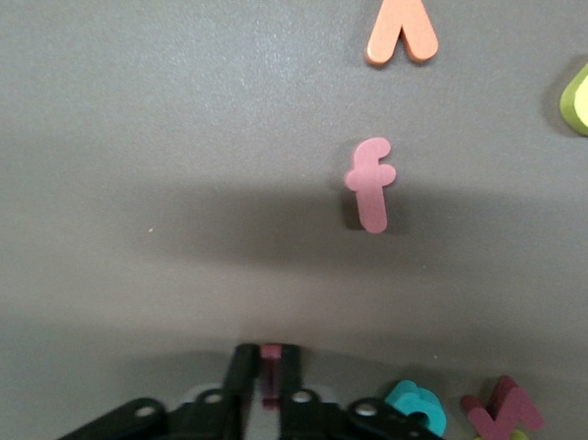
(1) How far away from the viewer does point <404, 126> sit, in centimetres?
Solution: approximately 13.6 centimetres
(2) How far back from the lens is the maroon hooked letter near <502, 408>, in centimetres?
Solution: approximately 14.9 centimetres
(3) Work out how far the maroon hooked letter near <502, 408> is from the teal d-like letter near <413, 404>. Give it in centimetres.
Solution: approximately 3.5 centimetres
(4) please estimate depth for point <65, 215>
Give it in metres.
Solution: approximately 0.147 metres
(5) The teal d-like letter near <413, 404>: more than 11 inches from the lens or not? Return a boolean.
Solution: false
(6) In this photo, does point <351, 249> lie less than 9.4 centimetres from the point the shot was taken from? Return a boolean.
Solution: false
